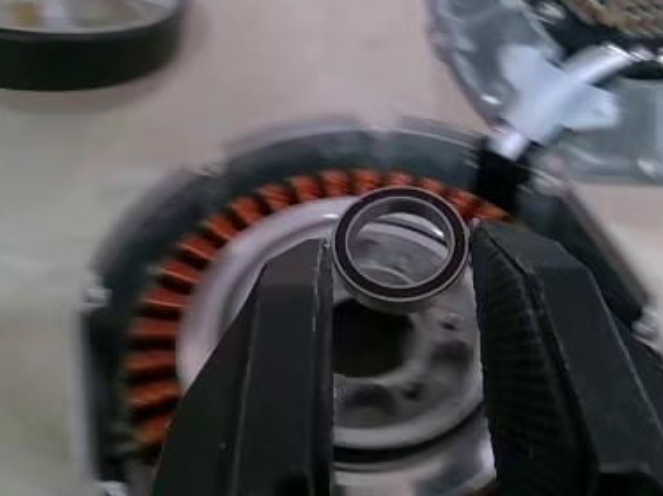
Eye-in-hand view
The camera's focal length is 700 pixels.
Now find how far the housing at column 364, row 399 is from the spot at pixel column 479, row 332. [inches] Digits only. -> 0.8
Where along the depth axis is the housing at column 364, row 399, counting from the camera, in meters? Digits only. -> 0.103
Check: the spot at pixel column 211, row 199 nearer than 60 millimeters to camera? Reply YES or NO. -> NO.
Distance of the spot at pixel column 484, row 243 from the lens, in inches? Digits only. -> 3.7
